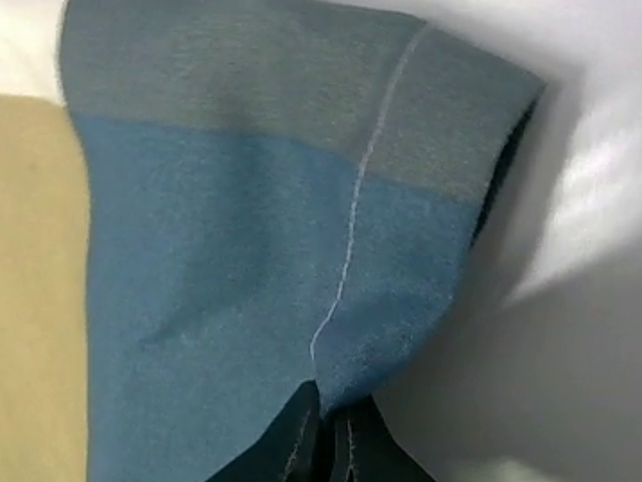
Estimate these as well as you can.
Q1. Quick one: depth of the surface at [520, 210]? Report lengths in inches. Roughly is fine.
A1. About 5 inches

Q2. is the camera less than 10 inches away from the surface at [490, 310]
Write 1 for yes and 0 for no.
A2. 1

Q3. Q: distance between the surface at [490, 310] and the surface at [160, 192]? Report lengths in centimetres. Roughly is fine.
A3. About 7 centimetres

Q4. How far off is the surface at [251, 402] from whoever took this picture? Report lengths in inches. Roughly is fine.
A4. About 6 inches

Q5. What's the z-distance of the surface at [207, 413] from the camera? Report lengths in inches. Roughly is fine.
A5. About 6 inches

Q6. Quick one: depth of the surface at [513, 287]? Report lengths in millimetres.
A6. About 126 millimetres

